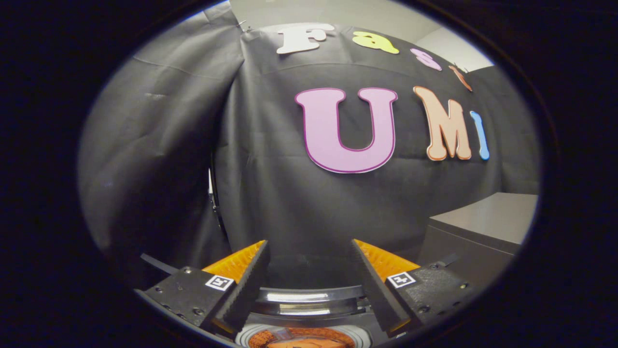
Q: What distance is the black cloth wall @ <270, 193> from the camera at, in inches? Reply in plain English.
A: In this image, the depth of the black cloth wall @ <270, 193> is roughly 13.2 inches.
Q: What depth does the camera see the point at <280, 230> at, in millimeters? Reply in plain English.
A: Along the camera's viewing axis, the point at <280, 230> is 335 millimeters out.
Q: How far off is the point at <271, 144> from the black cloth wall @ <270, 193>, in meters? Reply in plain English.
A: Taking depth into account, the black cloth wall @ <270, 193> and the point at <271, 144> are 0.125 meters apart.
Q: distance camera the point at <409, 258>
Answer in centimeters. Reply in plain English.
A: The distance between the lens and the point at <409, 258> is 32.4 centimeters.
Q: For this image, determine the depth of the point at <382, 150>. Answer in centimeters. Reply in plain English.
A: The z-distance from the camera to the point at <382, 150> is 33.0 centimeters.
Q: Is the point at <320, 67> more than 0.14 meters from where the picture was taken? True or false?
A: true
